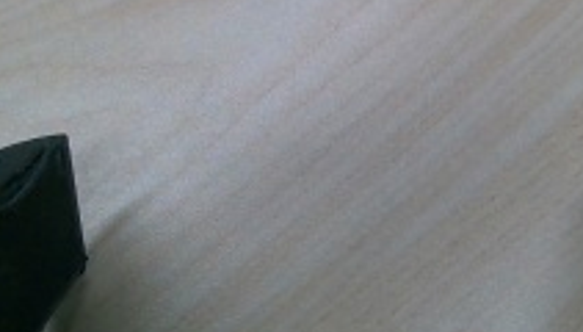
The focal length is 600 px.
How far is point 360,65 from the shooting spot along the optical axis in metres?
0.112

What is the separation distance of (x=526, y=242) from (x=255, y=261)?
0.045 m

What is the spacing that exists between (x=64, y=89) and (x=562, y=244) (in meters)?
0.093

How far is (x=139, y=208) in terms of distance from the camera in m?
0.104

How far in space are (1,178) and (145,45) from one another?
4.9 centimetres

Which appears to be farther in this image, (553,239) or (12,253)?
(553,239)

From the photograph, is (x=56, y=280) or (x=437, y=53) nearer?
(x=56, y=280)

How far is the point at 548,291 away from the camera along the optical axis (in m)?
0.096

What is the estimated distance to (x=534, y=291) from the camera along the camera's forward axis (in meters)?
0.096

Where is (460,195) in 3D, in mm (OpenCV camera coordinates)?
(29, 5, 102)

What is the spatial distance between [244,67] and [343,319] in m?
0.049

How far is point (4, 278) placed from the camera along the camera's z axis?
0.070 m

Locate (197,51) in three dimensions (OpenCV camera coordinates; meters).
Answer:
(-0.018, -0.022, 0.115)

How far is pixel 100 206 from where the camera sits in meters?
0.105

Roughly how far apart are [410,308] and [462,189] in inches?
0.88

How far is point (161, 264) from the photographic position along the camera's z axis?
0.101 meters

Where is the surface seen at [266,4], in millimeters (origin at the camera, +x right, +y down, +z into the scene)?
(-5, -32, 118)

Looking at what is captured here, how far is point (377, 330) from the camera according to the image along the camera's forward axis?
9.6 centimetres

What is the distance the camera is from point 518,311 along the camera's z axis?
3.75 inches

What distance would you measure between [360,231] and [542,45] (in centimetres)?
5.1

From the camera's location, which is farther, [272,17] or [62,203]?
[272,17]
